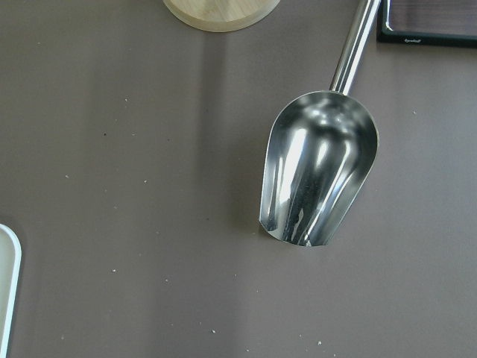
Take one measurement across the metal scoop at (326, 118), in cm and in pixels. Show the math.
Real size ~ 8.4 cm
Endpoints: (287, 105), (377, 135)
Size in the image = sqrt((377 - 287)**2 + (135 - 105)**2) = 95 px
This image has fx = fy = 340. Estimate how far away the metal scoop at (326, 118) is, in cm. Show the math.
Distance = focal length * real size / size in the image = 340 * 8.4 / 95 = 30.1 cm
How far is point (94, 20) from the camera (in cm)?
38.6
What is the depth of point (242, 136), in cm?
35.8
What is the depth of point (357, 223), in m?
0.34
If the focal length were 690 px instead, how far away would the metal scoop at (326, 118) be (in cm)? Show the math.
Distance = focal length * real size / size in the image = 690 * 8.4 / 95 = 61.0 cm
